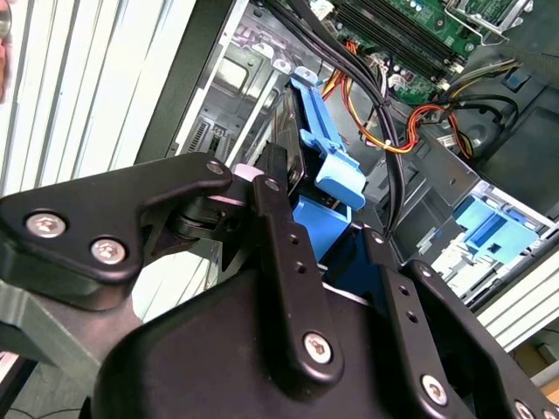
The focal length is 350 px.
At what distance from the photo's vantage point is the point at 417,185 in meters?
0.36

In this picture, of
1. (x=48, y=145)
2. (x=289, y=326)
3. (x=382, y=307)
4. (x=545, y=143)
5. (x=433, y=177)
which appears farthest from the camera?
(x=48, y=145)

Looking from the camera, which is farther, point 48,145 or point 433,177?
point 48,145

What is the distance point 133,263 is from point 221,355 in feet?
0.08

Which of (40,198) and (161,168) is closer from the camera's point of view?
(40,198)

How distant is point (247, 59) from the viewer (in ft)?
1.24

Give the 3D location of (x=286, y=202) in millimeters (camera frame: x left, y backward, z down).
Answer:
(-3, -108, -1)

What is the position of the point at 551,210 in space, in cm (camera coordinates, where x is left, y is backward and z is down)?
(-25.6, -31.9, 0.3)

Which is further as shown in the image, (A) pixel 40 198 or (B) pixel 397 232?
(B) pixel 397 232

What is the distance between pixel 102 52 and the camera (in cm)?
37.6

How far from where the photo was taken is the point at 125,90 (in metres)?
0.40

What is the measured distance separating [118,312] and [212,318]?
0.02 m

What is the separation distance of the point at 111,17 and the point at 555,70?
1.433 ft

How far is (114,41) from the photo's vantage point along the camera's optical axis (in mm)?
371

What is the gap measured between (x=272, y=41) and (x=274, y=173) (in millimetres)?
264

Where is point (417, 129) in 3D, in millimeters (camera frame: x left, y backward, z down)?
(-158, -390, -88)

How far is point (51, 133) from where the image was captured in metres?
0.42

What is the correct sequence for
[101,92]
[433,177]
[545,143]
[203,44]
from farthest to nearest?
[101,92], [545,143], [433,177], [203,44]

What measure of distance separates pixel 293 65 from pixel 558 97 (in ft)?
1.08

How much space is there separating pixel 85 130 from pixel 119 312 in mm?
425

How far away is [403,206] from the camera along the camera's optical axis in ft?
1.19

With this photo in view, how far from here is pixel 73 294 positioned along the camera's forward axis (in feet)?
0.21

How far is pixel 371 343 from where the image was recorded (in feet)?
0.27
